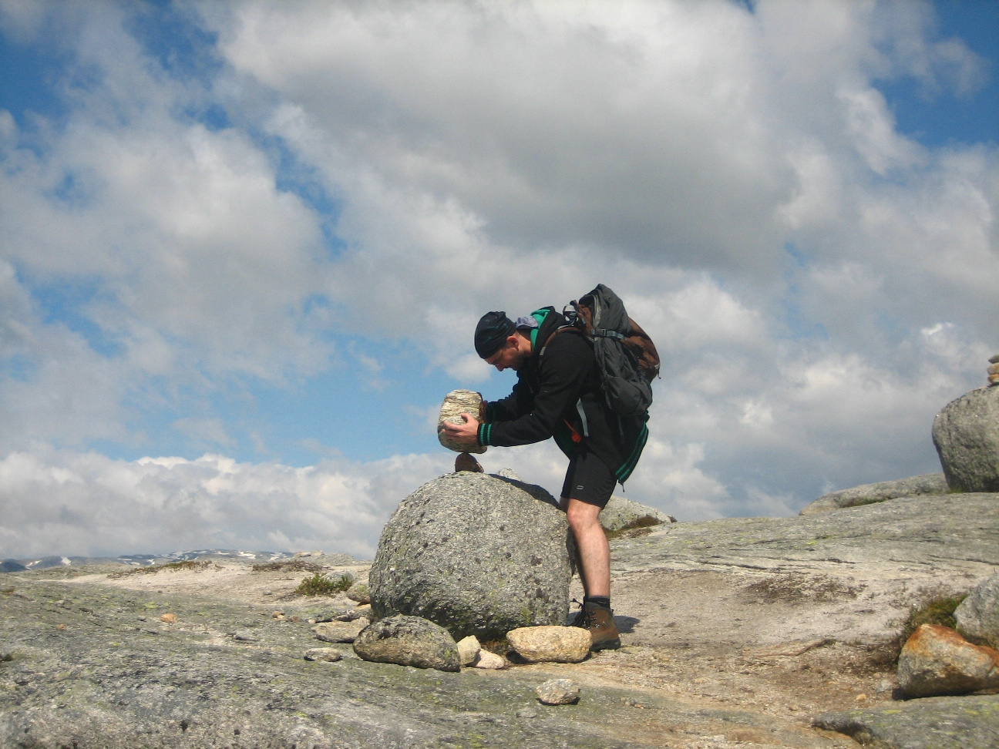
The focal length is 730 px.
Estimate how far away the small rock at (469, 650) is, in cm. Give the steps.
Opposite edges: (468, 635), (468, 665)
Physical size ≈ 26.8 cm
Apparent size = 665 - 635 = 30 px
Distance from the camera = focal length × physical size / apparent size = 730 × 26.8 / 30 = 652.1 cm
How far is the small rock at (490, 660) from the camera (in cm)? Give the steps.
Opposite edges: (478, 654), (507, 665)
Physical size ≈ 28.7 cm
Apparent size = √((507 - 478)² + (665 - 654)²) = 31 px
Distance from the camera = focal length × physical size / apparent size = 730 × 28.7 / 31 = 675.8 cm
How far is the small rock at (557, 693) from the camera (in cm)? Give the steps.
Opposite edges: (536, 694), (579, 689)
Physical size ≈ 32.4 cm
Apparent size = √((579 - 536)² + (694 - 689)²) = 43 px
Distance from the camera = focal length × physical size / apparent size = 730 × 32.4 / 43 = 550.0 cm
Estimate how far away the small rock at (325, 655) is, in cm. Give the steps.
Opposite edges: (304, 654), (341, 654)
Physical size ≈ 32.0 cm
Apparent size = 341 - 304 = 37 px
Distance from the camera = focal length × physical size / apparent size = 730 × 32.0 / 37 = 631.4 cm
